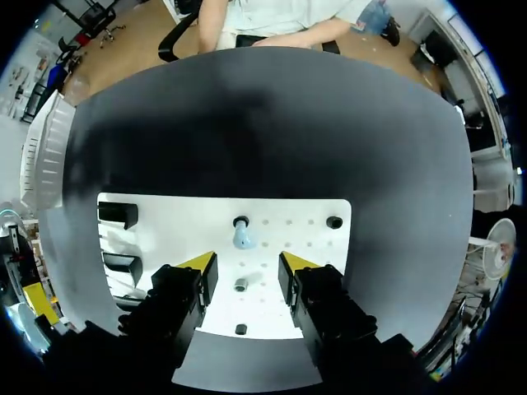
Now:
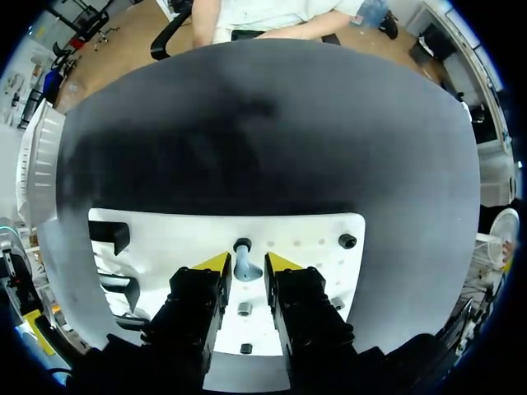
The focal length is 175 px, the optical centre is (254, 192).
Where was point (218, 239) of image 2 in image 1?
[220, 218]
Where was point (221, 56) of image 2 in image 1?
[226, 60]
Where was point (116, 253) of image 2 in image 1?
[125, 230]
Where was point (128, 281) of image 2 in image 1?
[132, 259]
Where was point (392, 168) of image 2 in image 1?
[379, 161]
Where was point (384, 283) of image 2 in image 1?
[373, 270]
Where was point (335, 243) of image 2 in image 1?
[323, 224]
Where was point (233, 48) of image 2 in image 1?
[238, 53]
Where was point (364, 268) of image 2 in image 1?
[353, 253]
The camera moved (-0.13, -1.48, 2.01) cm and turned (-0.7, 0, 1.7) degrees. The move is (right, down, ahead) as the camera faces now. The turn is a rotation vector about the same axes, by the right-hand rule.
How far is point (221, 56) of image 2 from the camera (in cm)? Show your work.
Match in image 1: (226, 60)
Lens distortion: too large to triangulate
Depth ≈ 14.0 cm
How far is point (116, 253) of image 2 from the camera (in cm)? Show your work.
Match in image 1: (125, 230)
Lens distortion: too large to triangulate
Depth ≈ 10.5 cm
